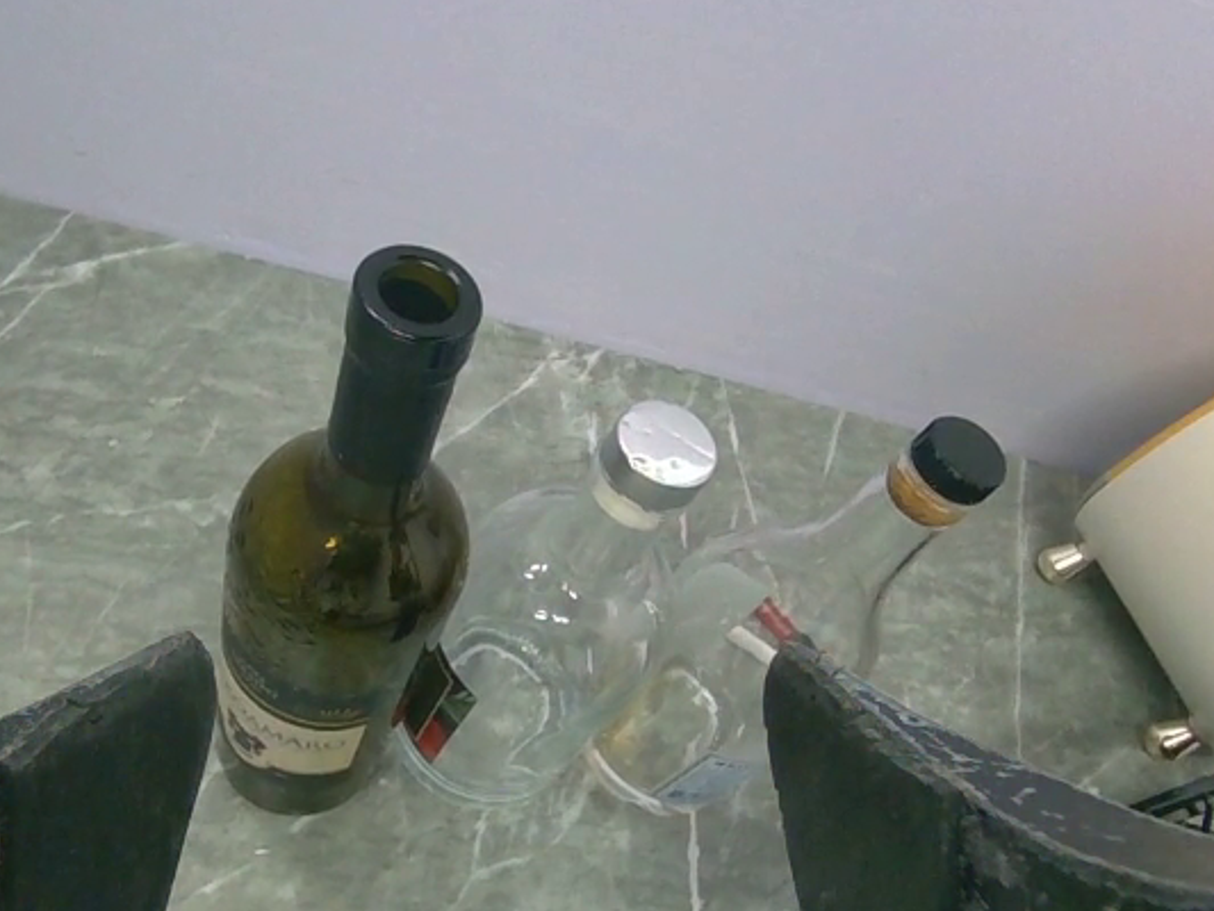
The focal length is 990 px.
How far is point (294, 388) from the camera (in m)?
0.56
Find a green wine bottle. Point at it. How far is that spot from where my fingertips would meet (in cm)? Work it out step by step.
Where the fingertips would meet: pixel (485, 654), depth ≈ 14.9 cm
Green wine bottle: pixel (349, 522), depth ≈ 27.7 cm
Ahead = object depth − fingertip depth = 27.7 − 14.9 = 12.8 cm
Right of the fingertips ≈ -4.4 cm
Down from the fingertips ≈ -2.2 cm
Total distance = √(ahead² + right² + down²) = √(12.8² + (-4.4)² + (-2.2)²) = 13.7 cm
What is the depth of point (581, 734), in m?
0.40
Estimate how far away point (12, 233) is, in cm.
55.6
